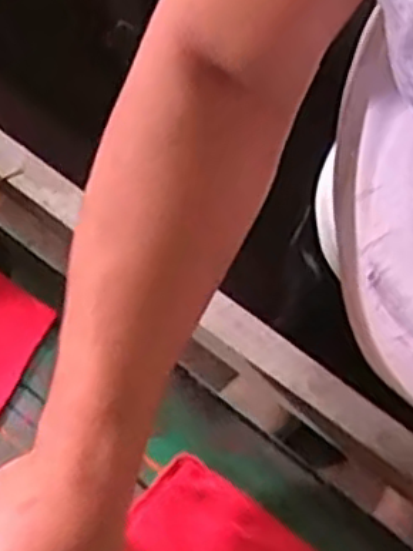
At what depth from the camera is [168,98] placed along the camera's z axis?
1.440ft

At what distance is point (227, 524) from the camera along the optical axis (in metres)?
0.542

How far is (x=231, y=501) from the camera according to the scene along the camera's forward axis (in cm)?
54.5

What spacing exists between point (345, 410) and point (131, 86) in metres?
0.272

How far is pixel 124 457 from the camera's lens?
0.454m

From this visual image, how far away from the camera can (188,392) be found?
576 millimetres

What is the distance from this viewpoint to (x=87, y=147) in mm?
2179

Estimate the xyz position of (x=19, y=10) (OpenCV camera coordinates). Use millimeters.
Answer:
(-422, -597, 1861)

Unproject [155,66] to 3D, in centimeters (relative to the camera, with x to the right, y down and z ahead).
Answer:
(-2.7, -11.0, 43.9)

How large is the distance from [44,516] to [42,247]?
286 millimetres

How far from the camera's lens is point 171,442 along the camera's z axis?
0.557 metres

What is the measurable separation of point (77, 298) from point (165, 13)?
16.0 centimetres

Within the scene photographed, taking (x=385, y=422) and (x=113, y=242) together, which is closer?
(x=113, y=242)

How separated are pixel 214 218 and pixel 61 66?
65.88 inches

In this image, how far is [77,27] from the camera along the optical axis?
1.994 meters

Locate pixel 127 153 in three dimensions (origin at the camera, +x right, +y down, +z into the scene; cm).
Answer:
(-4.2, -6.6, 45.0)

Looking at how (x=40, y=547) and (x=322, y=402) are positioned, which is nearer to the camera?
(x=40, y=547)

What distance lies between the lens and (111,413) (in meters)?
0.449

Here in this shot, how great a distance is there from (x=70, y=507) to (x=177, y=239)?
0.152 metres

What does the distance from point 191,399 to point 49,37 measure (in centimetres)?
157.3
